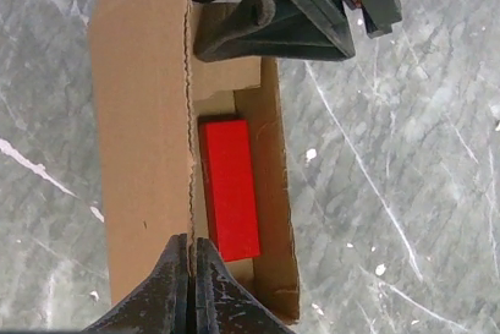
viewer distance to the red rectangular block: 29.8 centimeters
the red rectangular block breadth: 3.1 centimeters
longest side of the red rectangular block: 8.6 centimeters
